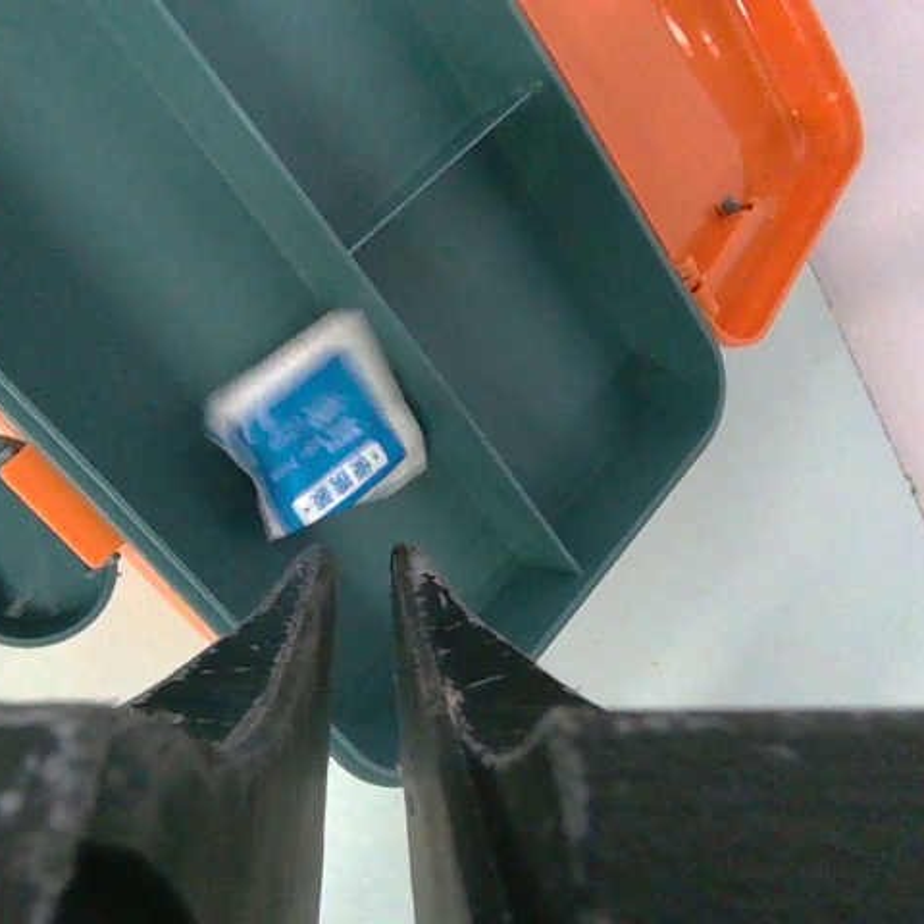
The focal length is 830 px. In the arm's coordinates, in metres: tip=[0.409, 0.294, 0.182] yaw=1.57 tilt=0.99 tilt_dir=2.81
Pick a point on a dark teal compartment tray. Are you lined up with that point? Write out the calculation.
Dark teal compartment tray: at (122, 181)
Spot straight below the gripper: (263, 543)
Gap right in the picture ~ -0.033 m
Gap up in the picture ~ 0.082 m
Picture right, in the arm's axes = (cos(yaw), sin(yaw)) = (cos(1.57), sin(1.57)) = (0.001, 1.000)
Picture up, in the arm's axes = (-sin(yaw), cos(yaw)) = (-1.000, 0.001)
Move = gap right * picture right + gap up * picture up = -0.033 * (0.001, 1.000) + 0.082 * (-1.000, 0.001) = (-0.082, -0.033) m
Goal = tip + move = (0.409, 0.294) + (-0.082, -0.033) = (0.327, 0.261) m
Distance to move = sqrt((-0.082)**2 + (-0.033)**2) = 0.088 m
Lined up (within 0.02 m)? 0.088 >= 0.02, so no
